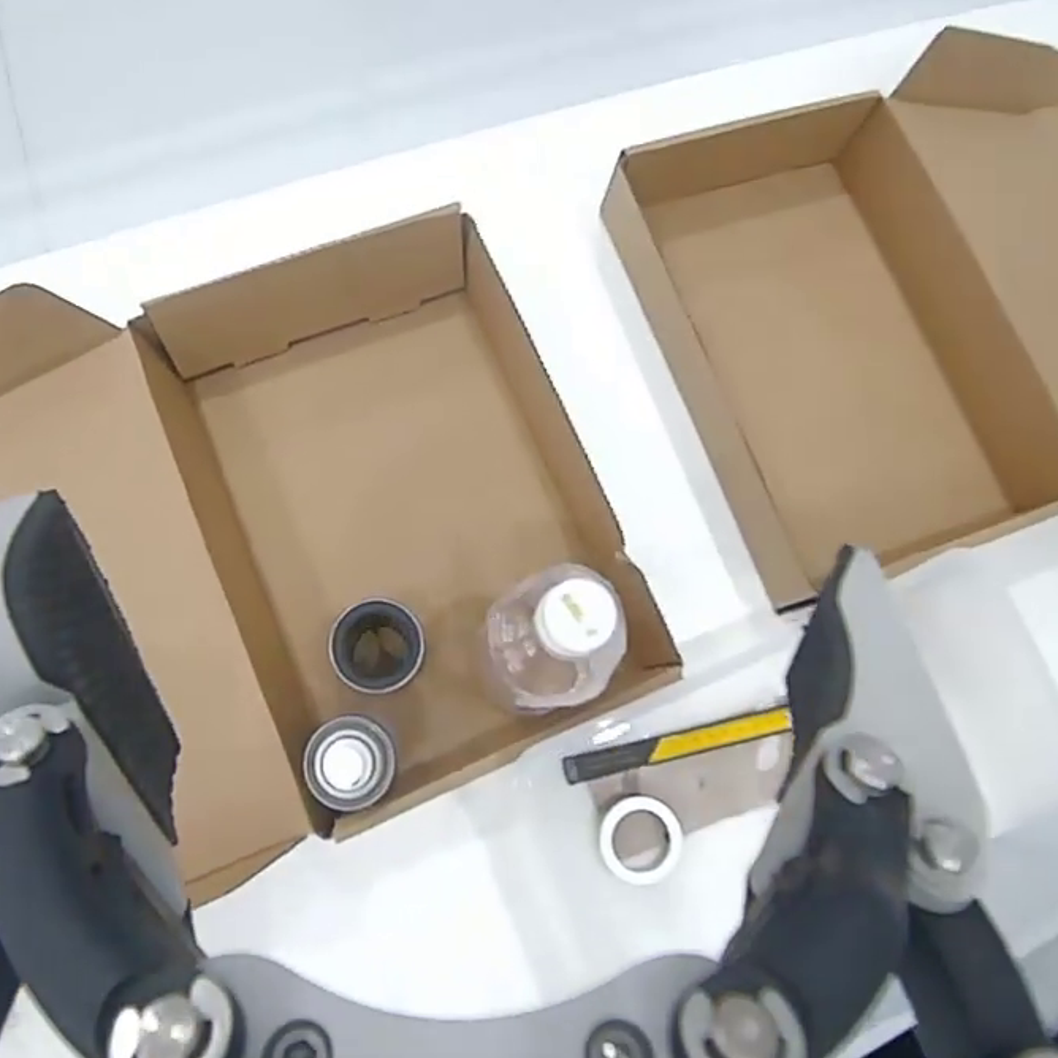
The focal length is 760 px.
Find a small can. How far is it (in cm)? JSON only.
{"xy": [349, 764], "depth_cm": 35.6}
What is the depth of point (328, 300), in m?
0.49
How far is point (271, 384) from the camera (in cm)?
50.6
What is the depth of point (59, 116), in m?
1.44
